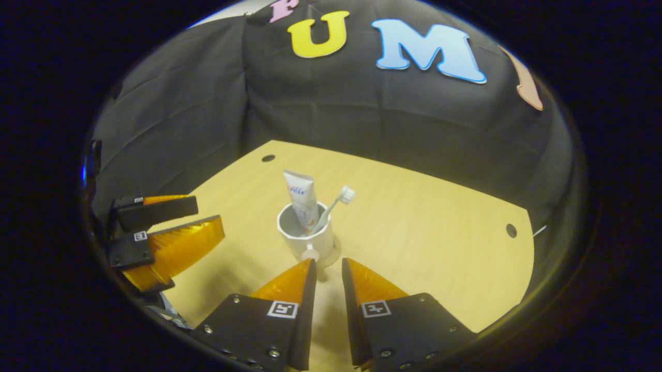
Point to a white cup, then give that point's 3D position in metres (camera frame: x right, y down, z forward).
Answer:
(309, 238), at (-0.029, 0.070, 0.205)

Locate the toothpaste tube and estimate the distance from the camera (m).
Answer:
(301, 199), 0.214 m

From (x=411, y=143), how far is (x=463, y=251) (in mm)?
395

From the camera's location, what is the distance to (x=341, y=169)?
522mm

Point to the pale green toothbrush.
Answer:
(333, 204)

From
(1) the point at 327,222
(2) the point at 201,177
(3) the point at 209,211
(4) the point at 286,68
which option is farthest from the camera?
(2) the point at 201,177

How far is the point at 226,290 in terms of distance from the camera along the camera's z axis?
22.7cm

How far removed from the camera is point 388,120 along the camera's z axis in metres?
0.48

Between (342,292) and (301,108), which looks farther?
(301,108)

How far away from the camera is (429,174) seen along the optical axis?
1.617 ft

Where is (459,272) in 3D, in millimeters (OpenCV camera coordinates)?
(261, 188, 222)

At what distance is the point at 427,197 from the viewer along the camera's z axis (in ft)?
1.32

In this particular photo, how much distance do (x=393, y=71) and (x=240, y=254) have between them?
0.70 m

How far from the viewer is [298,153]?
622mm

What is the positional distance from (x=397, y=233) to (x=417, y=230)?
0.05 m

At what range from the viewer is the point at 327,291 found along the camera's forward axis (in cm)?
24.1

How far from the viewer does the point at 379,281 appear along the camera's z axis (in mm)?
103

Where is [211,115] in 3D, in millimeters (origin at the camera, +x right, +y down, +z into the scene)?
(-765, -542, 752)

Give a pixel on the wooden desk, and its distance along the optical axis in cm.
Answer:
(429, 242), 29.5 cm

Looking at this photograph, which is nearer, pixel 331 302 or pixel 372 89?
pixel 331 302

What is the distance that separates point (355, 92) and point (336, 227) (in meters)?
0.50
